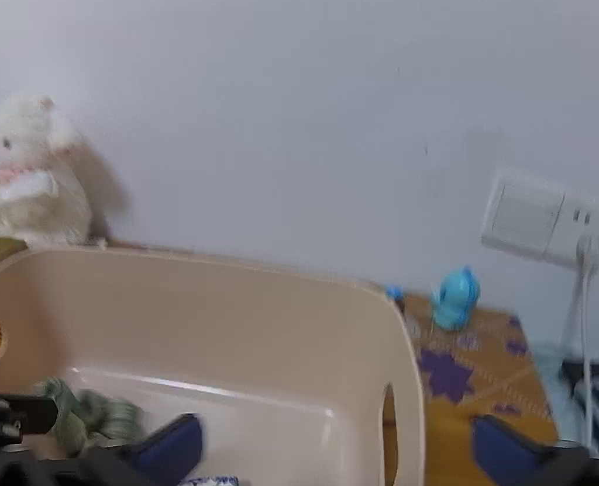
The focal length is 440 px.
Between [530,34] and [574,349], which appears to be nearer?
[530,34]

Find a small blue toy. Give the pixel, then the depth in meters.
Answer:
(458, 296), 0.458 meters

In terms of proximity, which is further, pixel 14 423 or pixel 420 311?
pixel 420 311

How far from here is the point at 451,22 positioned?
1.370 ft

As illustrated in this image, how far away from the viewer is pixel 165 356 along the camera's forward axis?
340 mm

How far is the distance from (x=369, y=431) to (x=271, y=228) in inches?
13.16

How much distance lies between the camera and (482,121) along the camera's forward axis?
45.4 cm

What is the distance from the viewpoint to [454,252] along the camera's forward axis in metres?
0.520

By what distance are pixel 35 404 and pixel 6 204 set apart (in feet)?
1.253

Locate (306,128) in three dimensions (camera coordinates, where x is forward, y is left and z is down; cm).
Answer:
(49.9, -0.6, -13.4)

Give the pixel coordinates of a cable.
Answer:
[587, 258]

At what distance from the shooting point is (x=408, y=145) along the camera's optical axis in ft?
1.588

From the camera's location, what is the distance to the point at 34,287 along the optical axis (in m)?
0.312

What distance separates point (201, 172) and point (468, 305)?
36.2 cm

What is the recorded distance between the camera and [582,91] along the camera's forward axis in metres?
0.409

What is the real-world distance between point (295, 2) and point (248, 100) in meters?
0.129

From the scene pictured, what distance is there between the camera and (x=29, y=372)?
0.304 meters

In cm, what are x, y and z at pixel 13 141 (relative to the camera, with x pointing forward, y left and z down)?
(44.9, 35.5, -14.1)

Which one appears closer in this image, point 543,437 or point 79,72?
point 543,437
